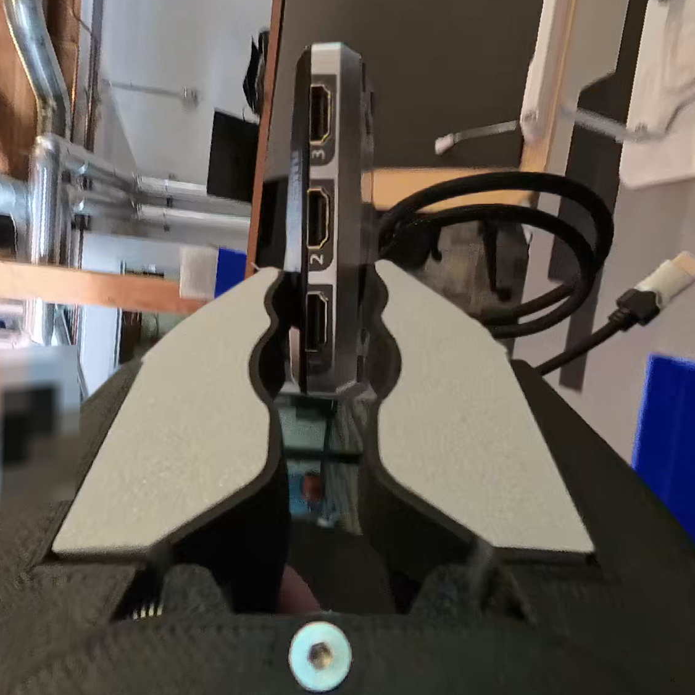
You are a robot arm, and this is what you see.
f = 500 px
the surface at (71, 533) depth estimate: 6 cm
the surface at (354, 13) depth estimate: 53 cm
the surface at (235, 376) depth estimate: 9 cm
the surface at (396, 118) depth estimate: 51 cm
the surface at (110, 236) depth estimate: 390 cm
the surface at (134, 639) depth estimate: 5 cm
